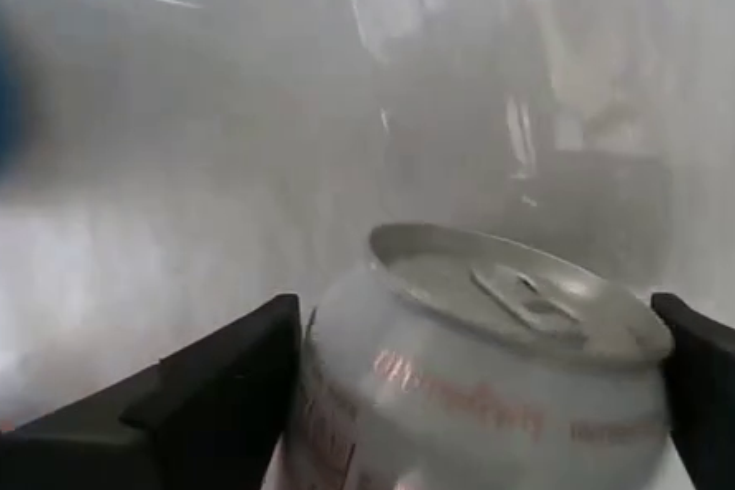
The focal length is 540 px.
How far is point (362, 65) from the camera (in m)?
0.117
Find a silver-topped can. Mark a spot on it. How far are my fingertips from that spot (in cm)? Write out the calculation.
Where the fingertips would meet: at (477, 324), depth ≈ 11.0 cm
Silver-topped can: at (481, 414), depth ≈ 7.3 cm
Forward = object depth - fingertip depth = 7.3 - 11.0 = -3.7 cm
Right of the fingertips ≈ -0.3 cm
Down from the fingertips ≈ 0.6 cm
Straight-line distance = √(forward² + right² + down²) = √((-3.7)² + (-0.3)² + 0.6²) = 3.8 cm
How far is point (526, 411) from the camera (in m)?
0.074
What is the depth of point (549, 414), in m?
0.074
